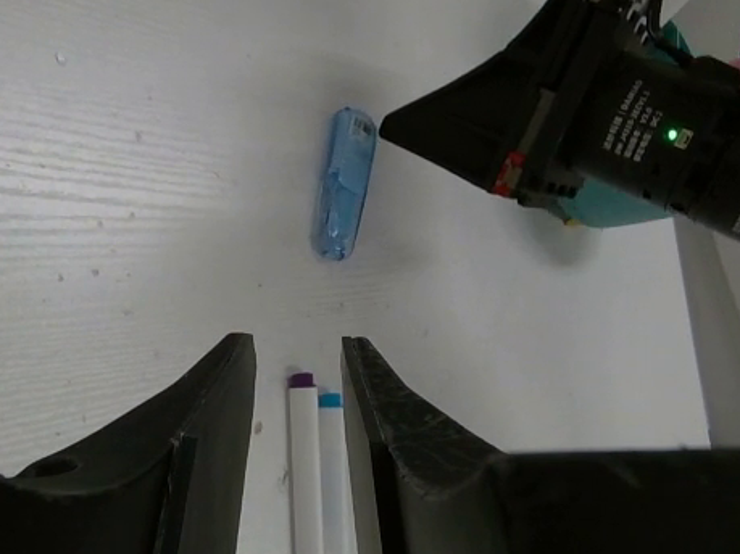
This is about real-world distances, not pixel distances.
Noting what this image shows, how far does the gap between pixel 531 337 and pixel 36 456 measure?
0.338m

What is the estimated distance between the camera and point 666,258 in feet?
2.202

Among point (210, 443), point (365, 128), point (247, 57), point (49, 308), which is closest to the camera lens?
point (210, 443)

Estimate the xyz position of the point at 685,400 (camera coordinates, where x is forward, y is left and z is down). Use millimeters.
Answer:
(652, -315, 123)

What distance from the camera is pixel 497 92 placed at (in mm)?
303

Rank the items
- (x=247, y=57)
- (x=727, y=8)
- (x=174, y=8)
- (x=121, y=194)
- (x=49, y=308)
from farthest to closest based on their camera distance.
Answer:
(x=727, y=8) > (x=247, y=57) > (x=174, y=8) > (x=121, y=194) > (x=49, y=308)

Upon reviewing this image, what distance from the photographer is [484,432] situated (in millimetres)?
400

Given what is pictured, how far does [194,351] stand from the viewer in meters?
0.262

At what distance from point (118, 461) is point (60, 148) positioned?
196 millimetres

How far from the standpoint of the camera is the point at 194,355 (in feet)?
0.858

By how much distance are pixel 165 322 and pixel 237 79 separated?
12.5 cm

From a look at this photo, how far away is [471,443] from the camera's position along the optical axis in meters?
0.084

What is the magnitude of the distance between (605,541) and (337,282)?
0.977 feet

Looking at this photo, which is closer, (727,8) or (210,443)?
(210,443)

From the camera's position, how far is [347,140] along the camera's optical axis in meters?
0.333

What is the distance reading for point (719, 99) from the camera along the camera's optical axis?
24.4cm

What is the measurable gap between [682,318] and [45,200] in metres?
0.640

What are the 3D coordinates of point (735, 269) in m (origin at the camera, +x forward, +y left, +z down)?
(0.740, -0.411, -0.008)

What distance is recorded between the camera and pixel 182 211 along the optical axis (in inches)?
10.54

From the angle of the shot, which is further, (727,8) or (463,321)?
(727,8)

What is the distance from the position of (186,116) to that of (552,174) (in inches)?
6.44

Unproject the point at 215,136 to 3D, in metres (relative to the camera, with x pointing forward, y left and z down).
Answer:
(0.286, 0.071, -0.065)
